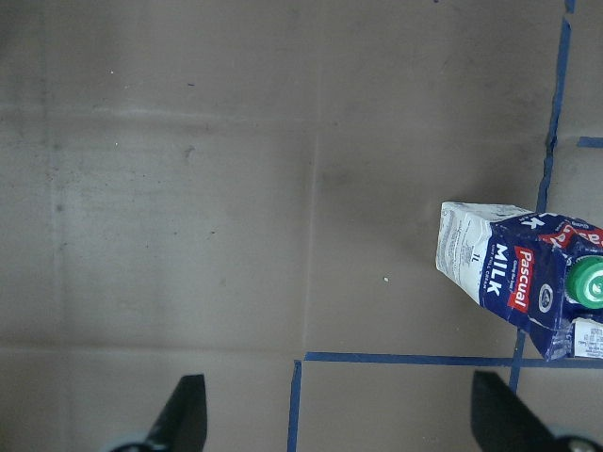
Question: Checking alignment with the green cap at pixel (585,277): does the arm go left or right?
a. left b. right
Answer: b. right

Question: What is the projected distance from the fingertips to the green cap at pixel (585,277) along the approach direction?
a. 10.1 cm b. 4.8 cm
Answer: a. 10.1 cm

